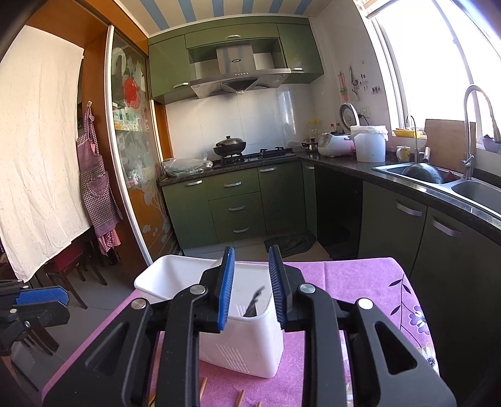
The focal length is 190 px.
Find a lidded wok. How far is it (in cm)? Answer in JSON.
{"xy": [229, 145], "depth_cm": 171.3}
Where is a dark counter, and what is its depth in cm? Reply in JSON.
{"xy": [344, 166], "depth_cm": 94.1}
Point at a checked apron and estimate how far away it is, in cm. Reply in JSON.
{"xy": [97, 185], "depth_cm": 95.9}
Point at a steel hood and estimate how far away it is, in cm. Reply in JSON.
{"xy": [237, 75], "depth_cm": 144.0}
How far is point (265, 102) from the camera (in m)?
1.971
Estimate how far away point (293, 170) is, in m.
1.671
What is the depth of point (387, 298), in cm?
24.3
